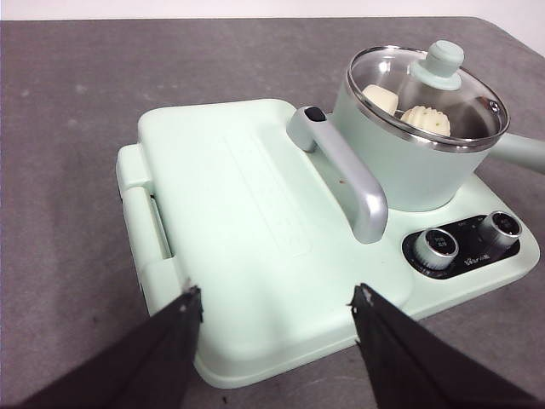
Nudge the lid knob a little leftward in the picture: are the curved chrome handle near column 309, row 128 and the lid knob then further apart or closer together?
closer together
Would shifting the gripper slightly leftward, as seen by the camera, bring it nearer to the lid knob?
no
